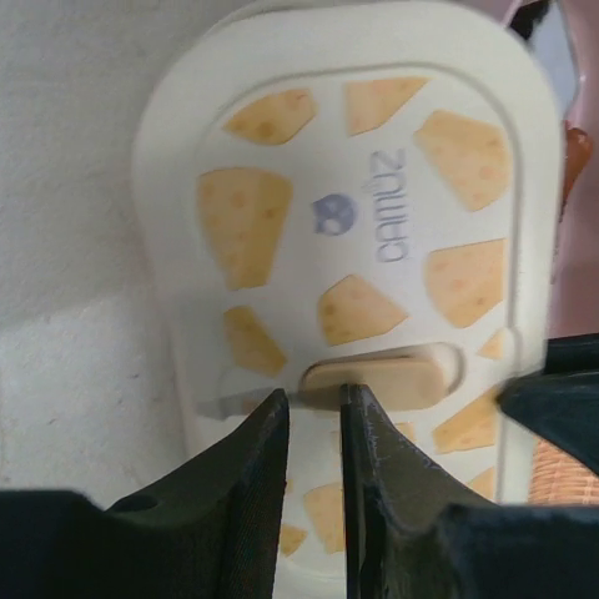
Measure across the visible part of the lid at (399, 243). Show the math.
Actual size ≈ 10.4 cm
Opposite edges: (140, 218), (550, 258)
Size in the image = √((550 − 140)² + (258 − 218)²) = 412 px
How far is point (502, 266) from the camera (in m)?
0.141
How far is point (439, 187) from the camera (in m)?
0.126
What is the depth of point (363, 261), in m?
0.130
